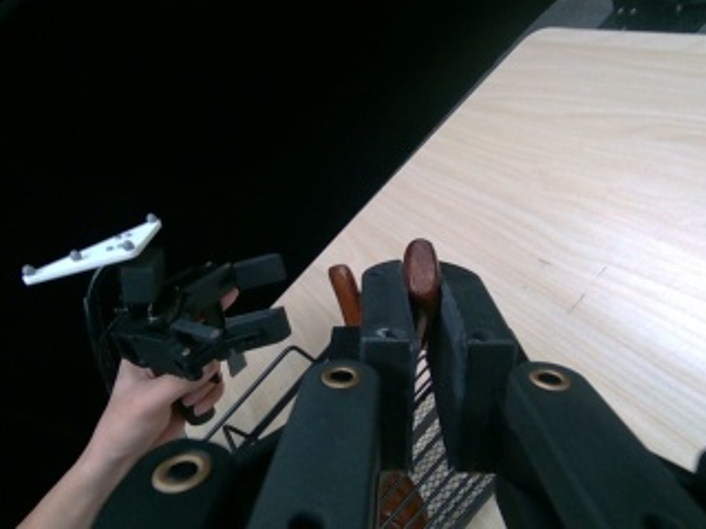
[request] What is the distance between the camera and the surface at column 400, row 459 (cm)? No need to be exact.
[reply] Close to 8 centimetres.
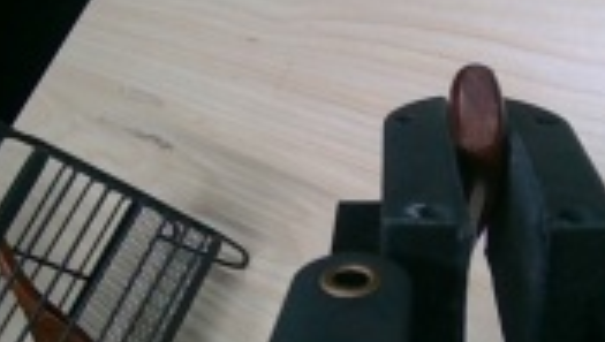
[request] What is the distance between the camera and the surface at column 81, row 177 (cm)? No need to be exact.
[reply] Close to 53 centimetres.
